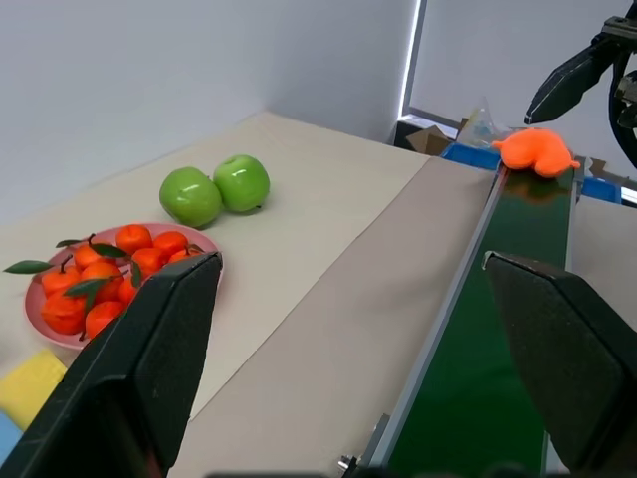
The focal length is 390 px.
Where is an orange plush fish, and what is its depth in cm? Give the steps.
Position in the image: (535, 151)
Endpoints: (507, 168), (564, 141)
Apparent size = √((564 − 507)² + (168 − 141)²) = 63 px
Physical size ≈ 8.0 cm
Distance = focal length × physical size ÷ apparent size = 390 × 8.0 ÷ 63 = 49.5 cm
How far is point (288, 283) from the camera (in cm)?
43.9
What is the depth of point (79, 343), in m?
0.35
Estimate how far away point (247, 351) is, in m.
0.36
